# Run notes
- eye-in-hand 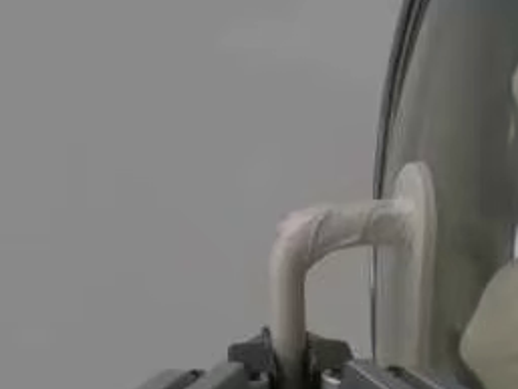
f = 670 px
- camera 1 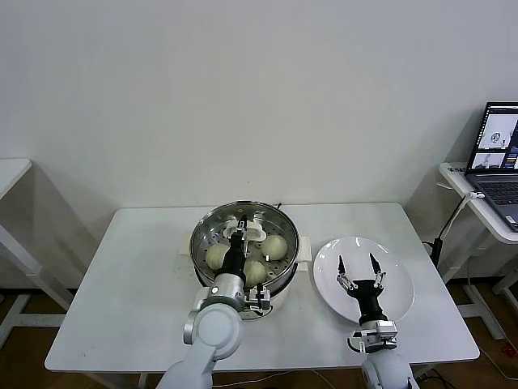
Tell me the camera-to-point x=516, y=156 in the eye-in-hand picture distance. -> It's roughly 0.310 m from the lens.
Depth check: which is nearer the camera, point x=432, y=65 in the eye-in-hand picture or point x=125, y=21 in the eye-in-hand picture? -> Point x=432, y=65 in the eye-in-hand picture.
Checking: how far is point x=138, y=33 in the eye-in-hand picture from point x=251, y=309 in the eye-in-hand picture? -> 0.241 m or so.
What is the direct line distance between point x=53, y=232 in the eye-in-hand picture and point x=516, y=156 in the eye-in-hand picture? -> ~0.345 m
